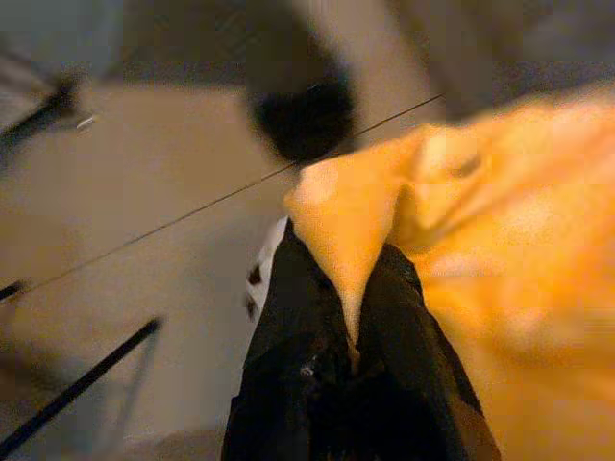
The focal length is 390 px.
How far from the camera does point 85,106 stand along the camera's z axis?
0.953 m

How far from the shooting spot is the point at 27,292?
34.62 inches

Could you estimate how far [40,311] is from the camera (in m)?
0.887

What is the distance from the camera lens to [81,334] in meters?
0.862

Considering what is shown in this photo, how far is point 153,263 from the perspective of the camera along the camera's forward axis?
836 mm

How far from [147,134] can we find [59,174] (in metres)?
0.258

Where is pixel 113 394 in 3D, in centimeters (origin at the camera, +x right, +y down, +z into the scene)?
(-40.3, 35.6, 82.8)

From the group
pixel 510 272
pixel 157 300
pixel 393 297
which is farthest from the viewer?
pixel 157 300

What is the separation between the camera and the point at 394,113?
64.7 centimetres

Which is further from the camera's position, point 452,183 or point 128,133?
point 128,133

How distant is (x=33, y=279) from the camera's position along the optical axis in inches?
34.86

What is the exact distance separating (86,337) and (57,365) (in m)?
0.095

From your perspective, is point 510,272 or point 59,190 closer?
point 510,272

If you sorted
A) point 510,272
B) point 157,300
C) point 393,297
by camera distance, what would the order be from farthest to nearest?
point 157,300 → point 510,272 → point 393,297

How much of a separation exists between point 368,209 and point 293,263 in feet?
0.064

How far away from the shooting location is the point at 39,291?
0.886 m

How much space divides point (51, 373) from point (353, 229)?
3.377ft

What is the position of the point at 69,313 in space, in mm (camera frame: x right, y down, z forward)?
(-527, 196, 880)

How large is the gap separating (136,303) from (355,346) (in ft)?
2.834

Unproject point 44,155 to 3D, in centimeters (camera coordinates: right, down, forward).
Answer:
(-63.0, -17.5, 95.0)

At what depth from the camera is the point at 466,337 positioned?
8.7 centimetres

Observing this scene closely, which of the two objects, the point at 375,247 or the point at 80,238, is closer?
the point at 375,247
